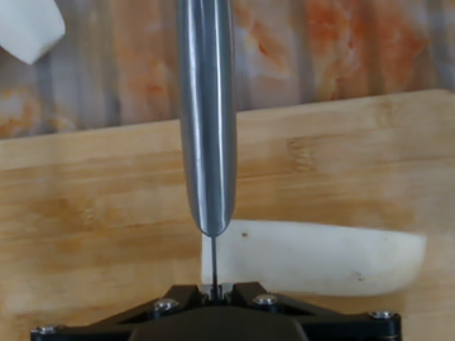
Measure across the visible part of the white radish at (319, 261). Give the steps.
True span ≈ 3.6 cm
Opposite edges: (317, 293), (322, 225)
Span in the image = √((322 - 317)² + (293 - 225)²) = 68 px
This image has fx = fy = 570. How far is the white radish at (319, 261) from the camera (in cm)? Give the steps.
Distance = focal length × true span / span in the image = 570 × 3.6 / 68 = 30.2 cm
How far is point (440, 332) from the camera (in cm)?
31.4
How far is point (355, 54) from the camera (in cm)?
34.6
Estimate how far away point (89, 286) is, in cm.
32.7
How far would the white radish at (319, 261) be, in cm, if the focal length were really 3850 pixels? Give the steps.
Distance = focal length × true span / span in the image = 3850 × 3.6 / 68 = 203.8 cm
